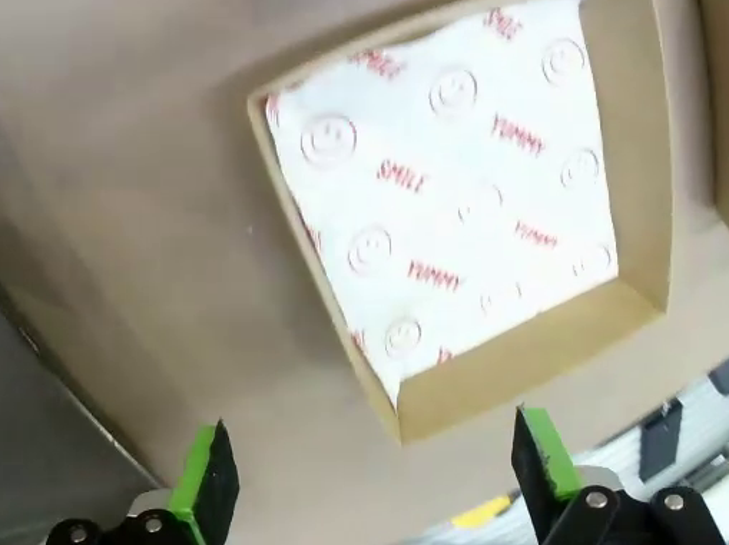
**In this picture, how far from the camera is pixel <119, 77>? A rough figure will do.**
13 centimetres from the camera.

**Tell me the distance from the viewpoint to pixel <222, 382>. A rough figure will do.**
It's 20 centimetres away.

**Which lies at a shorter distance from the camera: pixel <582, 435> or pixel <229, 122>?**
Pixel <229, 122> sits closer.

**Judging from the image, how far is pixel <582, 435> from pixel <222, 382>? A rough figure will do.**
I get 21 centimetres.

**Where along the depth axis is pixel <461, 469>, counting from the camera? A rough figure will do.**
About 26 centimetres from the camera.

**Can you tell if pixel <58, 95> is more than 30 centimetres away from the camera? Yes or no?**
no

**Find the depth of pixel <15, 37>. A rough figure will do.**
It's roughly 12 centimetres from the lens.

